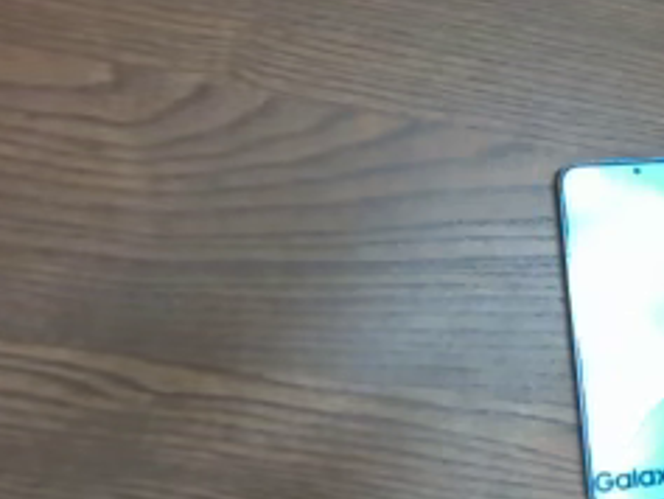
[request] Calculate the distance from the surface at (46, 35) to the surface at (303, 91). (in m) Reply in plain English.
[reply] The distance of the surface at (46, 35) from the surface at (303, 91) is about 0.109 metres.
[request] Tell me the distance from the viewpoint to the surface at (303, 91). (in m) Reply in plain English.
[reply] Measured from the camera, the surface at (303, 91) is 0.419 metres away.
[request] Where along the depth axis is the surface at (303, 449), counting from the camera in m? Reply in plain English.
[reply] The range from the camera to the surface at (303, 449) is 0.398 metres.
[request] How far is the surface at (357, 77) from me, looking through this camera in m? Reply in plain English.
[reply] The range from the camera to the surface at (357, 77) is 0.420 metres.
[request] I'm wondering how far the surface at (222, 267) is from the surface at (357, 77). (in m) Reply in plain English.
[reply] The distance from the surface at (357, 77) to the surface at (222, 267) is 0.103 metres.
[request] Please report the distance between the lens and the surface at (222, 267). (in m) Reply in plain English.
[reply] The surface at (222, 267) appears at a camera distance of 0.409 metres.
